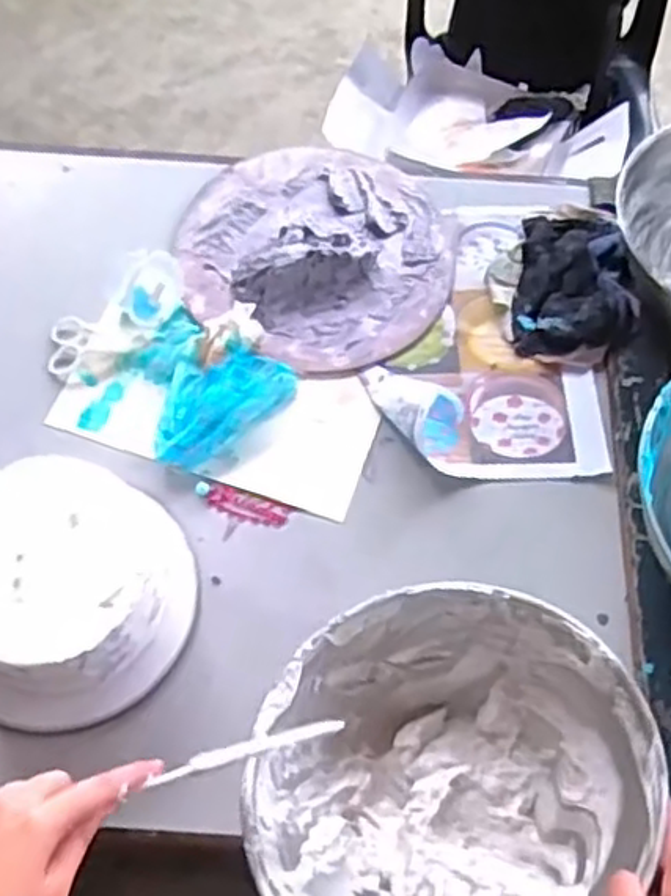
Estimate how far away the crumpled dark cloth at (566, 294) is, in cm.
80.3
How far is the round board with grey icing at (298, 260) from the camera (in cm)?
81.4
